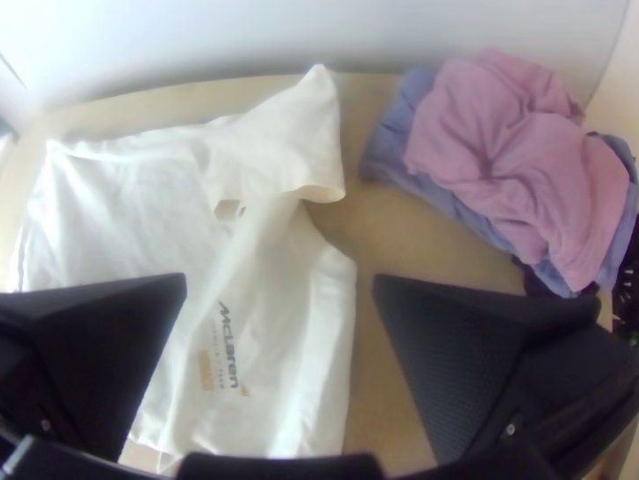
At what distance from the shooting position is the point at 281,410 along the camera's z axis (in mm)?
246

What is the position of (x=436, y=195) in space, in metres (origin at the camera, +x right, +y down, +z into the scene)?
(0.115, -0.041, 0.281)

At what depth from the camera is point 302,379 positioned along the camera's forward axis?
251mm

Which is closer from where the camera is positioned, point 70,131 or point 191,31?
point 70,131

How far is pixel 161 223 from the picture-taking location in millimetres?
329

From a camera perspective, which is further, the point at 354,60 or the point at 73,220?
the point at 354,60

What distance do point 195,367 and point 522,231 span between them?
0.316 m

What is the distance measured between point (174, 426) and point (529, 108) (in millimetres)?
432

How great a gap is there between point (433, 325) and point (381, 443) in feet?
0.724

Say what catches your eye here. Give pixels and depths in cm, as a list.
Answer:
- shirt (263,249): 28.8 cm

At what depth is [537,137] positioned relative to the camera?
0.193m

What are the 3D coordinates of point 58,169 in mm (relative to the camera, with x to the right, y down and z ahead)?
(-482, -117, 401)

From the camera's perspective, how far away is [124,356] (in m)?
0.065

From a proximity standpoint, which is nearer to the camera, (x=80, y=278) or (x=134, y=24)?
(x=80, y=278)

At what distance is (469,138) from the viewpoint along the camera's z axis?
9.05 inches

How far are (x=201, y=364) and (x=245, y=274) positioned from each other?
10.1 cm

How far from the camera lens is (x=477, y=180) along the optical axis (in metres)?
0.225

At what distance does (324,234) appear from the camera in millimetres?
305
